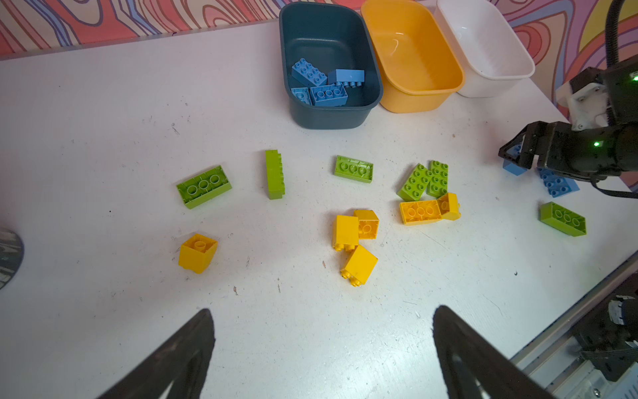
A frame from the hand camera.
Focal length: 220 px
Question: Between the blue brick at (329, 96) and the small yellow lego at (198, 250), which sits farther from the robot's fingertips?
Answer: blue brick

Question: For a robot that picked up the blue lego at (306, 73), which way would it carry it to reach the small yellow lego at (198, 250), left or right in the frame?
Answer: left

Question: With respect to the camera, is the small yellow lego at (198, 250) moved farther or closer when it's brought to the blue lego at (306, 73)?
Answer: farther

